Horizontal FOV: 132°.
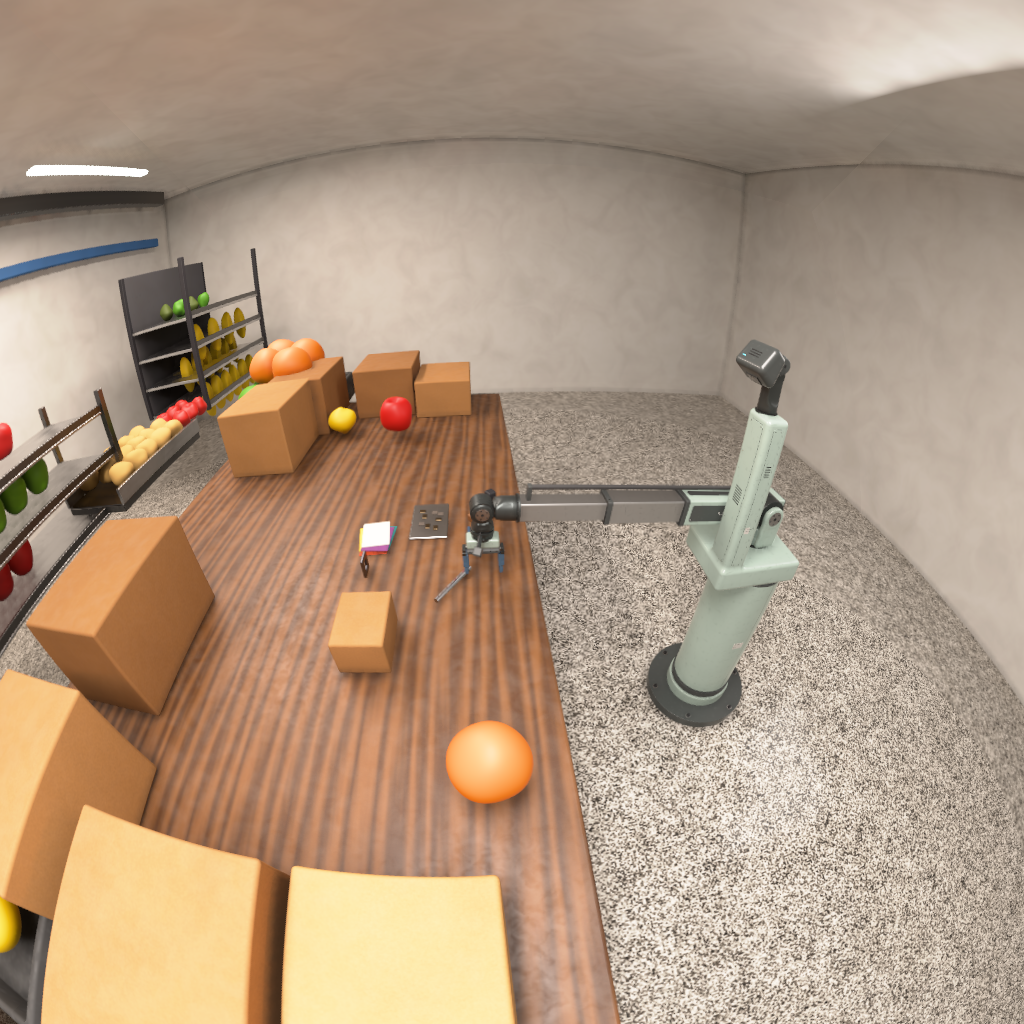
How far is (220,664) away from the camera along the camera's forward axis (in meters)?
1.045

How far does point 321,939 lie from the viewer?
38.7 centimetres

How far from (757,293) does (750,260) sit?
0.462 metres

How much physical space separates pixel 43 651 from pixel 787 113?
638.9 cm

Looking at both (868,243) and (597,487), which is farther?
(868,243)

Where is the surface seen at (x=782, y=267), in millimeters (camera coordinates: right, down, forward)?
(2973, -2687, 3730)

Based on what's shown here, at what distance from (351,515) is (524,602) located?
2.672ft

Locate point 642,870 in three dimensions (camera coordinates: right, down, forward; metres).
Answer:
(0.476, 1.307, 1.200)

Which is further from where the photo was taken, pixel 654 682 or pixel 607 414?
pixel 607 414

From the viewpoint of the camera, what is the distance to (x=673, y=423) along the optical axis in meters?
4.599

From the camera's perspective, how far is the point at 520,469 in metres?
3.667

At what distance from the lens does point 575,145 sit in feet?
12.114

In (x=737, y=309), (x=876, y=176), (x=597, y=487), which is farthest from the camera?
(x=737, y=309)

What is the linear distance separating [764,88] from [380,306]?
4.350 metres

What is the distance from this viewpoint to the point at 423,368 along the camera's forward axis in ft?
8.699

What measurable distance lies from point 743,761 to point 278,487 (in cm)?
243.6

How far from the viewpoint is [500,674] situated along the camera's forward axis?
1.088 meters

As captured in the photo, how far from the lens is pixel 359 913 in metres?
0.435

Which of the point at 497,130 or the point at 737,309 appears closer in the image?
the point at 497,130

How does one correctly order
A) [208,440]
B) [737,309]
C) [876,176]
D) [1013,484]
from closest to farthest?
[1013,484] < [876,176] < [208,440] < [737,309]

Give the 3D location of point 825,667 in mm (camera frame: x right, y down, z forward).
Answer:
(1705, 845, 1892)

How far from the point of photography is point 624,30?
1.240 metres

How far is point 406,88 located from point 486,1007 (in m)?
4.140
